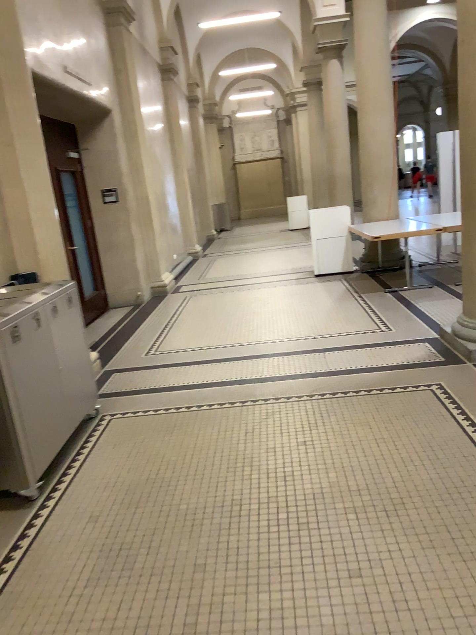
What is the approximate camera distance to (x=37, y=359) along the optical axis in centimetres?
295

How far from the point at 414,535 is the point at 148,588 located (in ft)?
3.62

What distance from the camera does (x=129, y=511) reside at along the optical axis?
8.64ft

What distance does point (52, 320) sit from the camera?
323 centimetres

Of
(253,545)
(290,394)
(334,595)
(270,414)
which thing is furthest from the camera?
(290,394)

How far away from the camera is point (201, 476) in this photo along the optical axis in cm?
287

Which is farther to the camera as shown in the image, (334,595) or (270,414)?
(270,414)

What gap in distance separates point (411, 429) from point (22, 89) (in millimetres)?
3646

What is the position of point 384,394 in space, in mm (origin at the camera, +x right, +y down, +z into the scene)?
(1007, 573, 3613)

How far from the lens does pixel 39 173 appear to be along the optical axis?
4078mm

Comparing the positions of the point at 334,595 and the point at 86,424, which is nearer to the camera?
the point at 334,595

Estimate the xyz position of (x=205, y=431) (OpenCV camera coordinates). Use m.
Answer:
(-0.20, 0.78, 3.39)

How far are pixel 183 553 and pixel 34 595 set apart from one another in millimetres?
612

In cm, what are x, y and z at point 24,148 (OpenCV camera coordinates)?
(-160, -122, 399)

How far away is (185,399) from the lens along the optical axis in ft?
13.0

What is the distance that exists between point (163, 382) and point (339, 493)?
6.99ft

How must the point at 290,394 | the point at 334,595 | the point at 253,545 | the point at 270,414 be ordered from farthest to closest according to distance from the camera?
the point at 290,394
the point at 270,414
the point at 253,545
the point at 334,595

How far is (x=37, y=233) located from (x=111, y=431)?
1682 mm

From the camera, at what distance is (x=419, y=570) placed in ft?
6.61

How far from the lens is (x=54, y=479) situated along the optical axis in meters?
3.01

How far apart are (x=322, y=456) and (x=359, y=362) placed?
1491 millimetres

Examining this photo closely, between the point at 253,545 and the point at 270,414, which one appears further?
the point at 270,414

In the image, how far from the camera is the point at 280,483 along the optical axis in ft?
8.88
